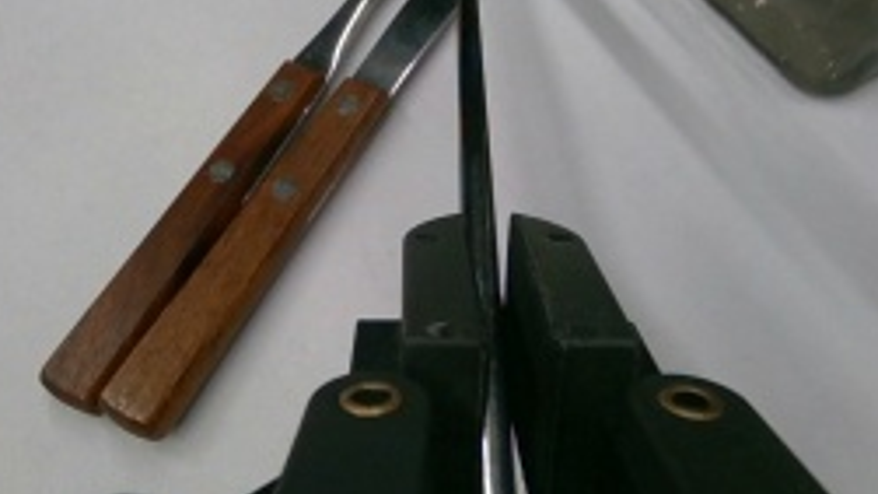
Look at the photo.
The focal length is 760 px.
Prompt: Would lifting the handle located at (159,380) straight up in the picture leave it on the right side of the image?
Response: No.

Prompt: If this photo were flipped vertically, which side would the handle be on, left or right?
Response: Left.

